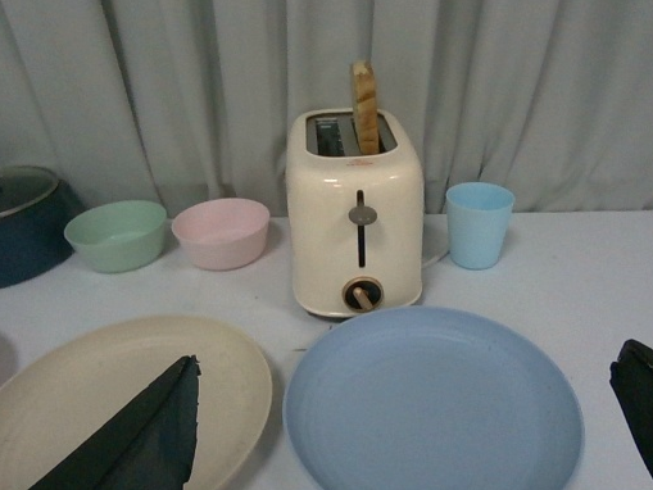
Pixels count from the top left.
Q: Could you estimate how far the spot at pixel (341, 298) is from the camera (cm)? Format: JSON
A: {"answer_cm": 49.8}
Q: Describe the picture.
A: A cream toaster with a slice of bread sticking out stands on a white table, with two plates in front of it, two bowls and a dark pot to the left, a cup to the right, and a grey curtain behind.
Q: I need to know which is nearer the camera, the spot at pixel (434, 9) or the spot at pixel (285, 118). Format: JSON
A: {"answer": "spot at pixel (434, 9)"}
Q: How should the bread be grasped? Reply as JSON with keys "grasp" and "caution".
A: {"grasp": "Gently pinch the exposed top of the slice across its thin sides and lift straight up", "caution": "Avoid crushing the bread or touching the toaster, which may be hot"}
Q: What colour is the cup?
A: Light blue
Q: Does the light blue plate seen at (432, 431) fall at a range of less than 65cm from the camera? Format: JSON
A: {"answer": true}
